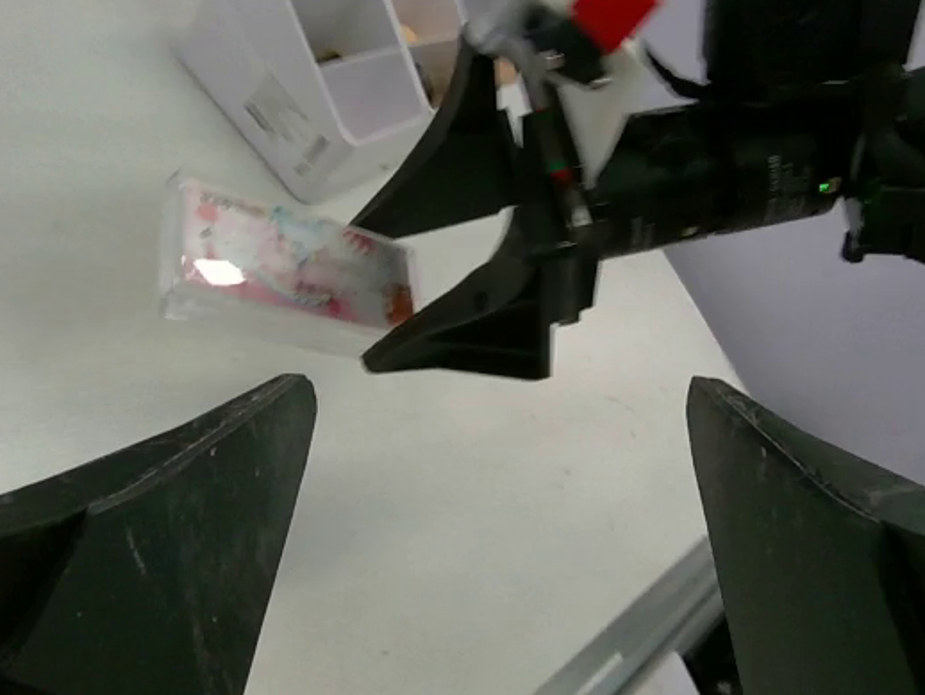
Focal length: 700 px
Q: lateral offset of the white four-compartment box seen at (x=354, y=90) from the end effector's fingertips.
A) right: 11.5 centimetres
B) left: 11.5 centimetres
B)
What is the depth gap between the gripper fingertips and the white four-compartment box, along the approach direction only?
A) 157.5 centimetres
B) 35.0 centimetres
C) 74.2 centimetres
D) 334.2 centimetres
B)
